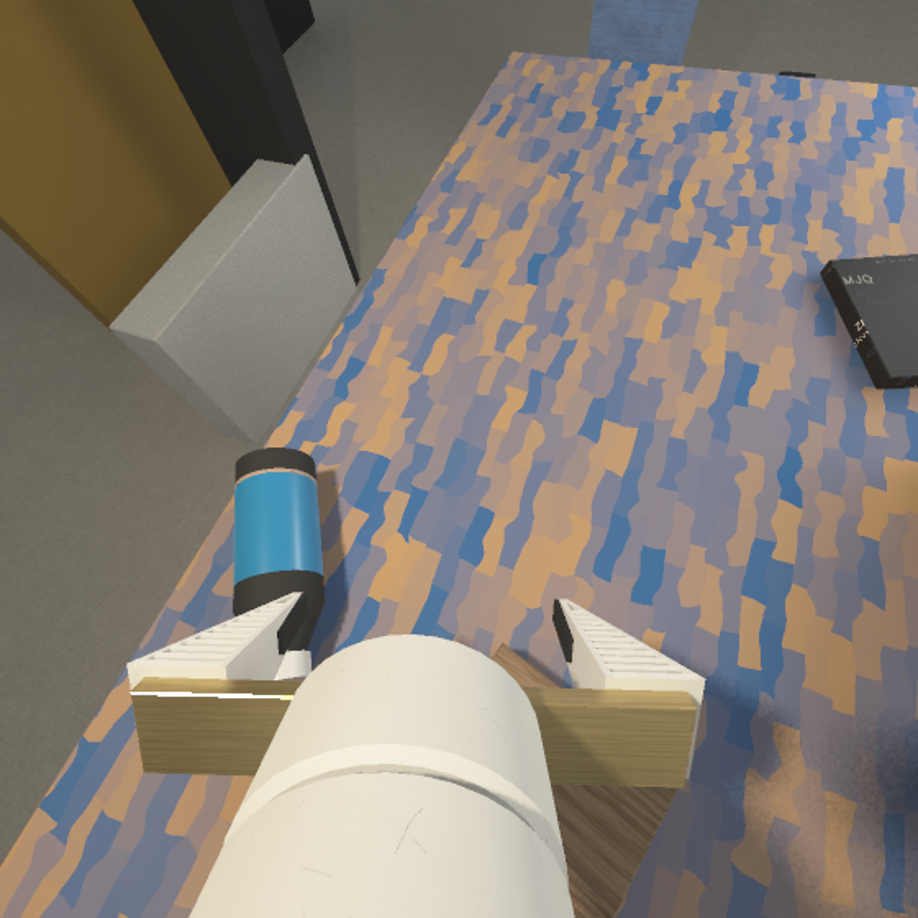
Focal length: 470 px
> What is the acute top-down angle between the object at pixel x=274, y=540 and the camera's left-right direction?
about 78°
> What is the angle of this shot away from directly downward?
about 27°
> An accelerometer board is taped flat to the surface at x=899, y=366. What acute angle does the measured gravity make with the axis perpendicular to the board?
about 0°
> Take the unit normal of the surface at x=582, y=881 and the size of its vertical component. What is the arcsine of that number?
about 90°
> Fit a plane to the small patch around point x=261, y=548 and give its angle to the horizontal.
about 1°
